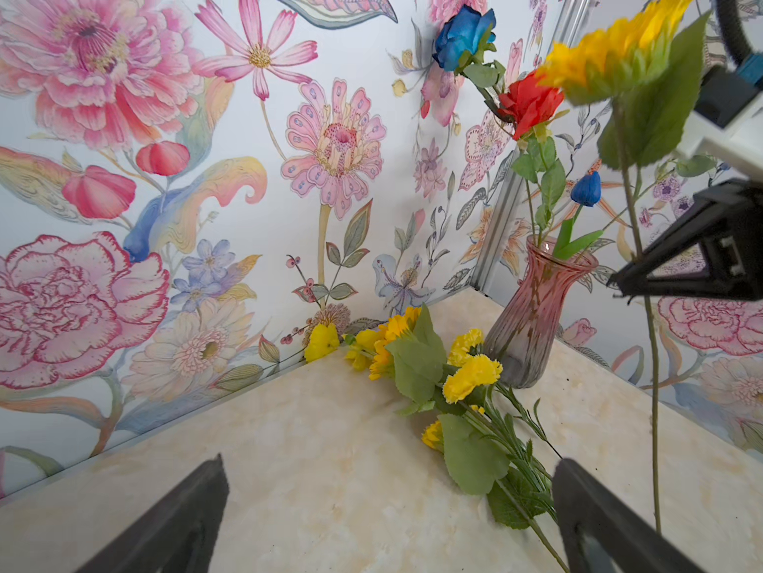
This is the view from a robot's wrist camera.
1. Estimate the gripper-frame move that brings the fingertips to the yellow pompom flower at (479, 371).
right 3.8 inches, down 5.8 inches, forward 8.8 inches
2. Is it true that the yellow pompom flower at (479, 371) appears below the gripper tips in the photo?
no
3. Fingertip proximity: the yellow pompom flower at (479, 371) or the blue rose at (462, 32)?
the yellow pompom flower
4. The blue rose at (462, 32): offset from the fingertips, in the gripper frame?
right 3.3 inches, up 6.4 inches, forward 16.2 inches
